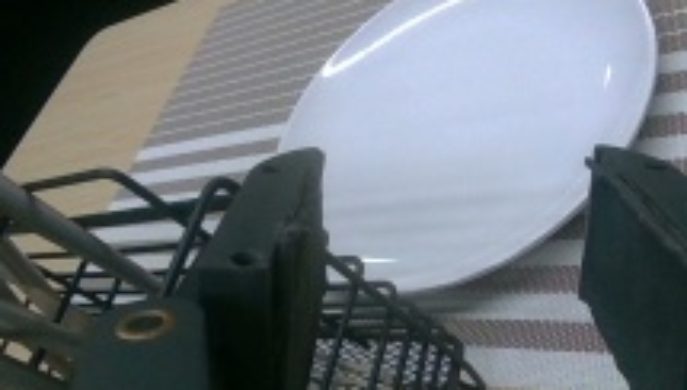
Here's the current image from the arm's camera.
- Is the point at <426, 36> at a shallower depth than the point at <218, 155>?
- yes
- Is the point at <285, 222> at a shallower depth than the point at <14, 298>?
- yes
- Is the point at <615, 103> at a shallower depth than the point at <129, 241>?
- yes
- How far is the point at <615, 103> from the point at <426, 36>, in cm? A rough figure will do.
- 13 cm
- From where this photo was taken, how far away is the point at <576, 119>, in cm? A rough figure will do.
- 29 cm
